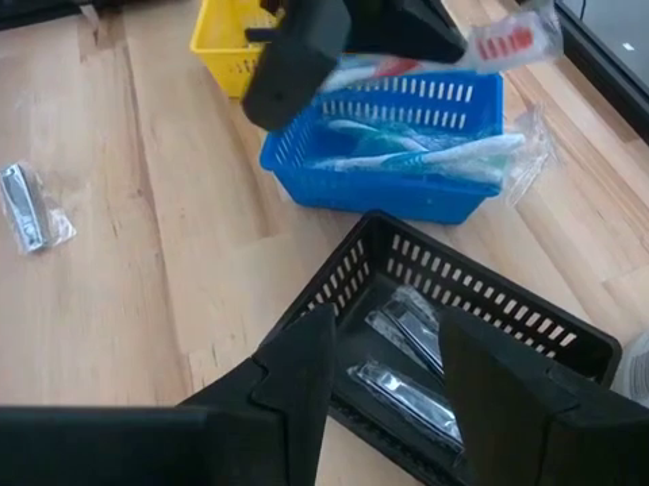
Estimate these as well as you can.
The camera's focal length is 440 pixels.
- Quick one: depth of pixel (260, 38)? [mm] Number only.
= 426
- Tell me if pixel (540, 139) is nearer to the camera than 300 millimetres. True or false?
= True.
- From where this photo was taken, how far away is pixel (19, 128)? [mm] Number only.
= 394
- Pixel (333, 122) or pixel (482, 253): which one is nearer the camera?
= pixel (482, 253)
- Pixel (165, 155) — depth? [mm] Number only.
= 368
- How far does the camera sit from pixel (375, 149)? [mm] Number only.
= 330
- dist pixel (375, 149) to pixel (540, 139)? [mm] Number only.
= 125
